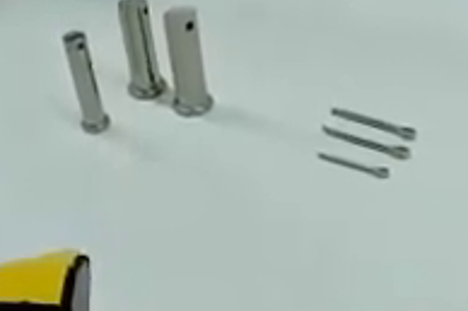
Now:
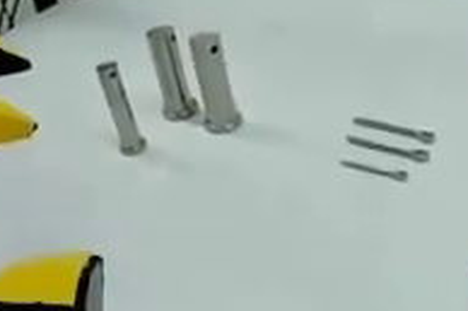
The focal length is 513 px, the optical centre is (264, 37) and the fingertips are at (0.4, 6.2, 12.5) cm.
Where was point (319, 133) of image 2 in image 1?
[296, 121]
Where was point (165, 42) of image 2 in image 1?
[137, 14]
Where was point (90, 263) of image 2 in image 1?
[76, 263]
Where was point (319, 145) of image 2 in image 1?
[296, 134]
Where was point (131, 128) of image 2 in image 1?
[95, 105]
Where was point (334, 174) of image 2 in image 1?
[311, 166]
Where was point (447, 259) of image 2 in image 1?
[435, 259]
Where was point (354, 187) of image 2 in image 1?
[332, 181]
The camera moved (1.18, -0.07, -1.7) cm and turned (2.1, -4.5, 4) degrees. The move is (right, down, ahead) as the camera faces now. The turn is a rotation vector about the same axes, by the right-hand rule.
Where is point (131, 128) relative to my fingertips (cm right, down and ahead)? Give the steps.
In image 1: (95, 105)
Lens distortion: too large to triangulate
Depth ≈ 31.7 cm
Right of the camera ≈ -8.5 cm
Down from the camera ≈ 5.8 cm
Offset = (right, down, depth) - fingertips = (-8.5, 5.8, 31.7) - (0.4, 6.2, 12.5) = (-8.9, -0.4, 19.2) cm
Between the fingers? no
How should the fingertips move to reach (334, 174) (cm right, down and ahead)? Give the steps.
In image 1: (311, 166)
Lens distortion: small
Without the rotation = (311, 166) rotated by (-2.1, 4.5, -4) degrees = (362, 183)
Parallax in x = 362 - 334 = 28 px
Pixels from centre = 362 - 264 = 98 px
Depth = (focal length * move right - pixels from centre * move ahead) / parallax = (513 * 1.18 - 98 * (-1.7)) / 28 = (605.34 - (-166.6)) / 28 = 771.94 / 28 = 27.6 cm
Right of the camera ≈ 3.9 cm
Down from the camera ≈ 7.6 cm
Offset = (right, down, depth) - fingertips = (3.9, 7.6, 27.6) - (0.4, 6.2, 12.5) = (3.5, 1.4, 15.1) cm
Between the fingers? no
